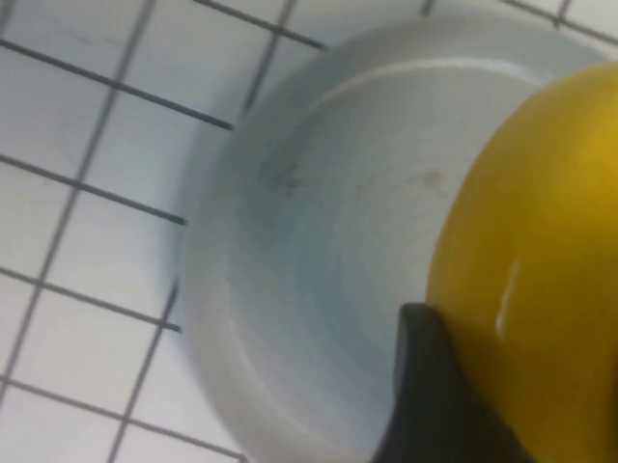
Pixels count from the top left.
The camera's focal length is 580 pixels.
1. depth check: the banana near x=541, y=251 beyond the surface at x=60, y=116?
No
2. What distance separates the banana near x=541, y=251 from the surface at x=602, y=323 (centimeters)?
1.6 centimeters
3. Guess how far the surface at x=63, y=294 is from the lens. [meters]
0.225 meters
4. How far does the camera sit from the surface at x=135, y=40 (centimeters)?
21.7 centimeters
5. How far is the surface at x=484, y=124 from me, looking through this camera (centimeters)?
22.0 centimeters
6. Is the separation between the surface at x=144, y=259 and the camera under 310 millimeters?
Yes
